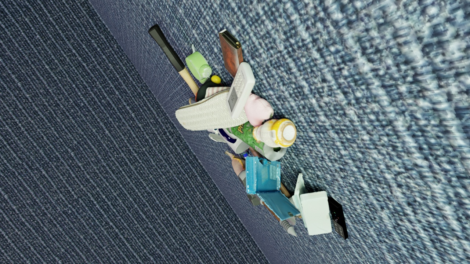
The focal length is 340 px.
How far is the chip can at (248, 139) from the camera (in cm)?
90.0
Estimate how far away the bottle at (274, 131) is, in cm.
75.2
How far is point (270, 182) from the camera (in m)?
0.834
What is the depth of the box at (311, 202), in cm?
90.2
